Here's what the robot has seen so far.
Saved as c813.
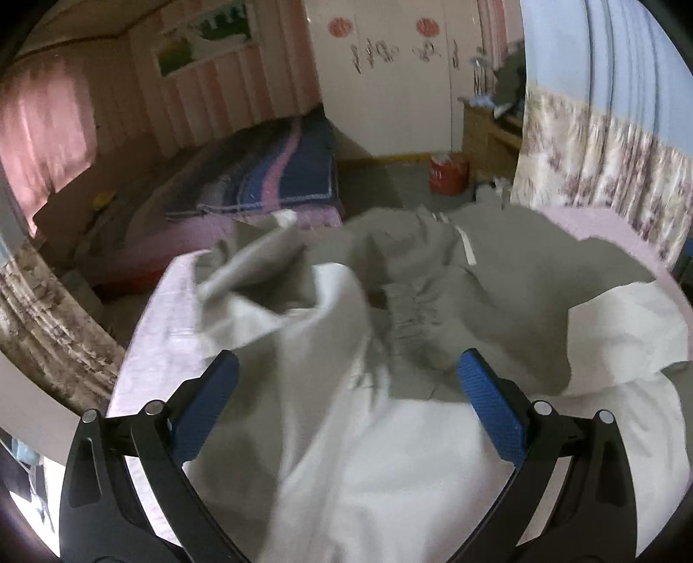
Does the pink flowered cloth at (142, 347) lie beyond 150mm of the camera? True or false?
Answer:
true
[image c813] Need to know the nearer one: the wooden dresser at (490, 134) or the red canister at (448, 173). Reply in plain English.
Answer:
The nearer to the camera, of the wooden dresser at (490, 134) and the red canister at (448, 173), is the wooden dresser.
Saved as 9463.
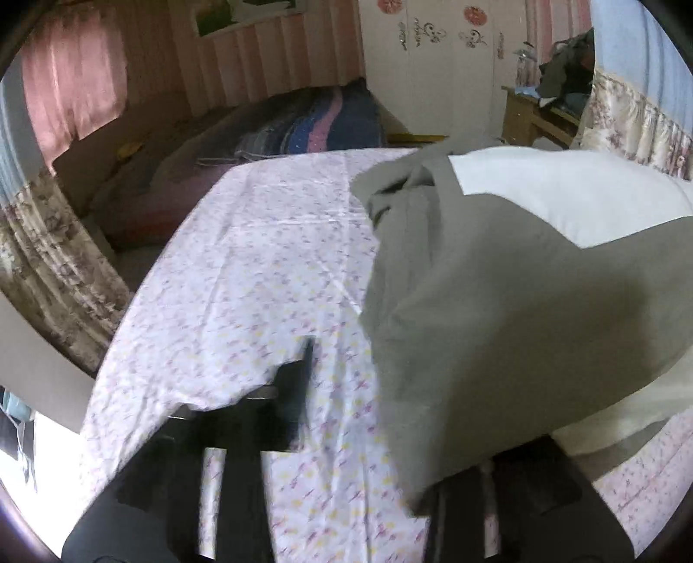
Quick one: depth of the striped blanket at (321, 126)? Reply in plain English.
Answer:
In camera coordinates, the striped blanket at (321, 126) has a depth of 1111mm.
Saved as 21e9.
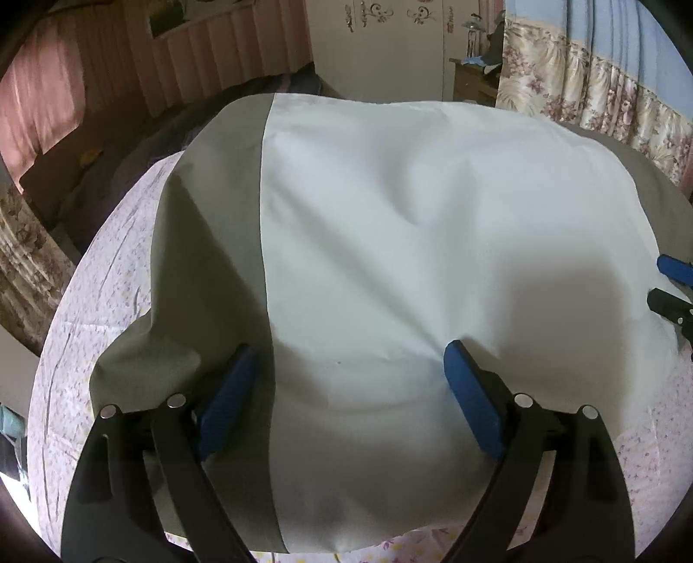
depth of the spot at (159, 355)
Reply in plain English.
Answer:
Along the camera's viewing axis, the spot at (159, 355) is 102mm out.
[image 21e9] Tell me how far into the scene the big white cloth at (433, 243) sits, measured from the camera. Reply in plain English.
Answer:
The camera sees the big white cloth at (433, 243) at a depth of 138mm.
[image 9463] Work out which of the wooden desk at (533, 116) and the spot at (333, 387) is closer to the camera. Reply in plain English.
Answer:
Checking the wooden desk at (533, 116) against the spot at (333, 387), the one with less depth is the spot at (333, 387).
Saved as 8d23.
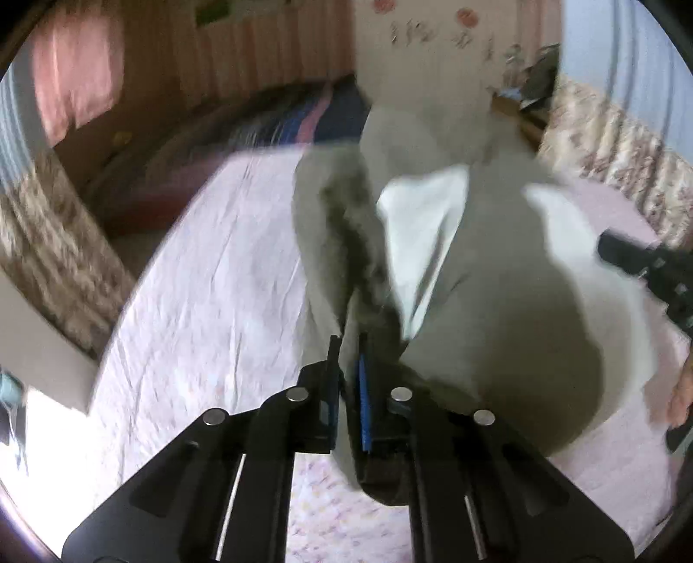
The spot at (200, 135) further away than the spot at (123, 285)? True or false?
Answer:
true
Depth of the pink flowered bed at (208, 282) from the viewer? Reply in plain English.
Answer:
Judging by eye, the pink flowered bed at (208, 282) is 246mm from the camera.
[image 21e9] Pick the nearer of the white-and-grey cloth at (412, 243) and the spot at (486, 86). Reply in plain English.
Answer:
Out of the white-and-grey cloth at (412, 243) and the spot at (486, 86), closest to the camera is the white-and-grey cloth at (412, 243).
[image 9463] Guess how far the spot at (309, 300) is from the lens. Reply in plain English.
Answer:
Seen from the camera, the spot at (309, 300) lies at a depth of 188mm.
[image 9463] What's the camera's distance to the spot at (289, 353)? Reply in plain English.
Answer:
The camera sees the spot at (289, 353) at a depth of 160mm.
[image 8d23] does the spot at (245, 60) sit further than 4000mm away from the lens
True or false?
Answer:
false
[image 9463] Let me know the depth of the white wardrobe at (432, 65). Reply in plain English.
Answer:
The scene depth at the white wardrobe at (432, 65) is 1653mm.
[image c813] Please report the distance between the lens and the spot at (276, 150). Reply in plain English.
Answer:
The camera sees the spot at (276, 150) at a depth of 1477mm.
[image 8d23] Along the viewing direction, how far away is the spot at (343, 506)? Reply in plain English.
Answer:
Relative to the camera, the spot at (343, 506) sits at a depth of 121mm.
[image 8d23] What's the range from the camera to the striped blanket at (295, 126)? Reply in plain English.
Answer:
The distance between the lens and the striped blanket at (295, 126) is 1133mm.
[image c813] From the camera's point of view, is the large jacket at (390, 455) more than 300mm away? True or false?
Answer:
false
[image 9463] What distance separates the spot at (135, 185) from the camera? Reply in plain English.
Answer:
Seen from the camera, the spot at (135, 185) lies at a depth of 1173mm.
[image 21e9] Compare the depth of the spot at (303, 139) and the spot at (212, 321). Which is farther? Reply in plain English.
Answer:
Of the pair the spot at (303, 139) and the spot at (212, 321), the one farther out is the spot at (303, 139).
